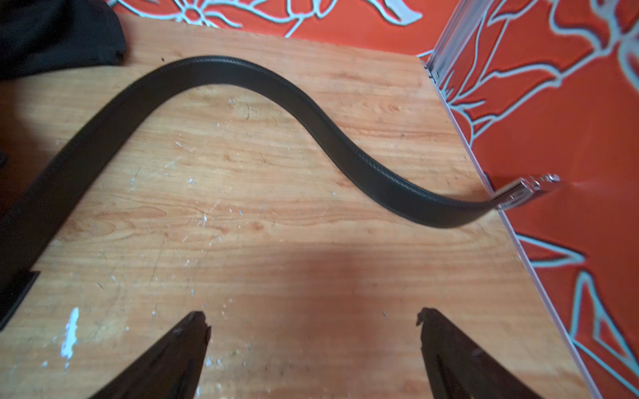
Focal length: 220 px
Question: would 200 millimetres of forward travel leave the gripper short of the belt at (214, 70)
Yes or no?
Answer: yes

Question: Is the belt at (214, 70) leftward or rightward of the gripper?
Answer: left

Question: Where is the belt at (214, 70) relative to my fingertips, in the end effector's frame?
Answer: 129 millimetres to the left, then 95 millimetres up, then 256 millimetres forward

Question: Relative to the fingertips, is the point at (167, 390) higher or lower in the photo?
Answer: lower

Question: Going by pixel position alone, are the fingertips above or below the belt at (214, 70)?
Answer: below

